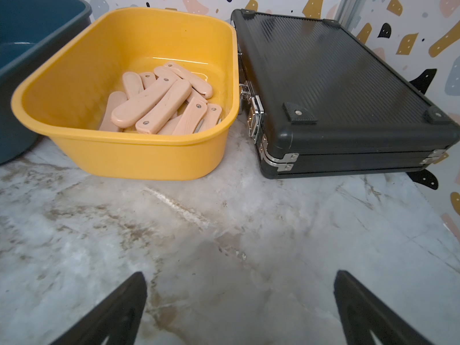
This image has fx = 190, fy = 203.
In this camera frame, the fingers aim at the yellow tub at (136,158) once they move up.
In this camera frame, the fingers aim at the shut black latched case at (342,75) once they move up.
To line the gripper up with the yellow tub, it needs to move 8.0 cm left.
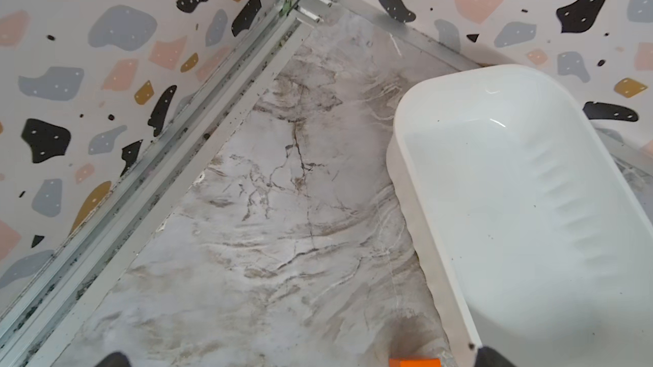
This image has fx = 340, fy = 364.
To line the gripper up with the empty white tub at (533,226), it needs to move 21.0 cm right.
